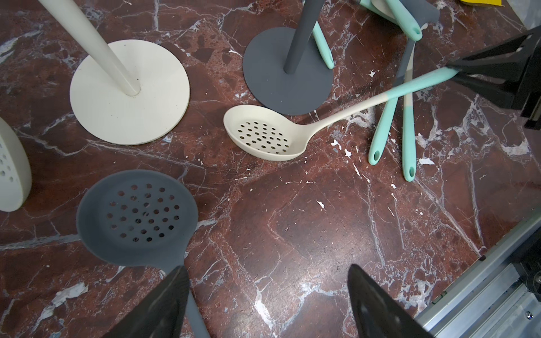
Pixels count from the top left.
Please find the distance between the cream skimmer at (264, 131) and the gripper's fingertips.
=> 17.0 centimetres
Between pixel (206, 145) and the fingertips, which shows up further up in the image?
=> pixel (206, 145)
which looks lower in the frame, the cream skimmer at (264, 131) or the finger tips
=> the finger tips
